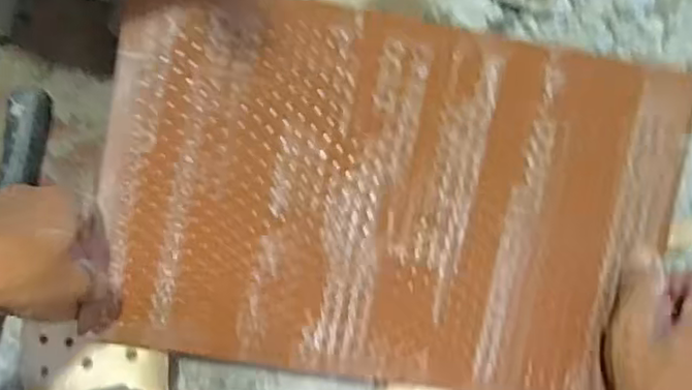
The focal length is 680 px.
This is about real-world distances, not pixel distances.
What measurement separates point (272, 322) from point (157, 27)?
21.4 cm

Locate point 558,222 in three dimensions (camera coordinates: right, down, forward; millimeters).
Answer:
(146, 20, 509)

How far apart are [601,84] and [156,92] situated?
0.306 m

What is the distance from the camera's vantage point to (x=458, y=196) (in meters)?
0.489

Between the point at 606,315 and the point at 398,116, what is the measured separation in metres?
0.206

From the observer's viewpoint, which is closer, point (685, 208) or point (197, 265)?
point (197, 265)

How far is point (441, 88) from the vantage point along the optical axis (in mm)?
480

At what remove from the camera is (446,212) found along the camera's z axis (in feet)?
1.600

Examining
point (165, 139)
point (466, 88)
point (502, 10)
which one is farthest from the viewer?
point (502, 10)

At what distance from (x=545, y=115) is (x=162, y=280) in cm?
28.8

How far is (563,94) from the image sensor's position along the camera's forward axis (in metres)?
0.501

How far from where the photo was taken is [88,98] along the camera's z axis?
0.506 m

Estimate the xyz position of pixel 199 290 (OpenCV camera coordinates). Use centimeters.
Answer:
(-10.1, 6.6, 45.7)

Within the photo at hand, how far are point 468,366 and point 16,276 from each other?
1.049 feet

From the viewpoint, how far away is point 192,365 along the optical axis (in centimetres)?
53.3

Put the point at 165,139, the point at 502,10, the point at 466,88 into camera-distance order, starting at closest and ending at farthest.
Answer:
the point at 165,139 < the point at 466,88 < the point at 502,10

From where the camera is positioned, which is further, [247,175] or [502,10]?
[502,10]

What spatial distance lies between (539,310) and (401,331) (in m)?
0.101

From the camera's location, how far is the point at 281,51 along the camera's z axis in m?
0.450

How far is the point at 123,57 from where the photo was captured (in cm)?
42.6

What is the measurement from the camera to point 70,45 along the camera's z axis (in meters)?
0.499

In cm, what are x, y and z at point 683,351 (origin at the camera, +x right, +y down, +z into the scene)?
(21.6, 10.3, 48.5)

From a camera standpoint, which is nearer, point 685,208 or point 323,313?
point 323,313
